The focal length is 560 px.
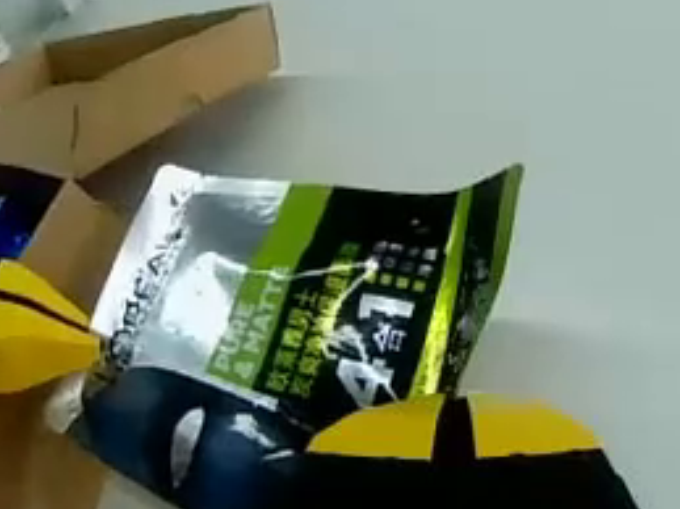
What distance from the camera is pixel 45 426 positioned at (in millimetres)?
213

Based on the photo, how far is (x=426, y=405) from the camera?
0.111 metres

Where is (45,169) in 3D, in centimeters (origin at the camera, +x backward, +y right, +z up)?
(-23.7, -14.3, 3.4)

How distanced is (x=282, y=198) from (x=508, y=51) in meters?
0.163

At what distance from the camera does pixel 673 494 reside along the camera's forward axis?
0.471 ft

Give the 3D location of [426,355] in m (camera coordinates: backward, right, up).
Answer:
(-0.141, 0.022, -0.027)

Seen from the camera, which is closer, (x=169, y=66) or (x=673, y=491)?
(x=673, y=491)

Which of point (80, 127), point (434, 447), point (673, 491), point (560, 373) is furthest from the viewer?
point (80, 127)

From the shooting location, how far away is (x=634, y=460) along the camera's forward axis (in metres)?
0.156

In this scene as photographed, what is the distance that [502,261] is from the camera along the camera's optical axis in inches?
5.42

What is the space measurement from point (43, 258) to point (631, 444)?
23.2 centimetres

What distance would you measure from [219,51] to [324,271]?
0.162 metres

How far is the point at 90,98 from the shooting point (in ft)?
0.690

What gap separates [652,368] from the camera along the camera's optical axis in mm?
167

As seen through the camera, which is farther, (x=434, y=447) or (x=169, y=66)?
(x=169, y=66)

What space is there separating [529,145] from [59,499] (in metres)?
0.279

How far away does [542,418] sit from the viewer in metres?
0.099

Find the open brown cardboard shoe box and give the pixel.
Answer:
(66, 124)
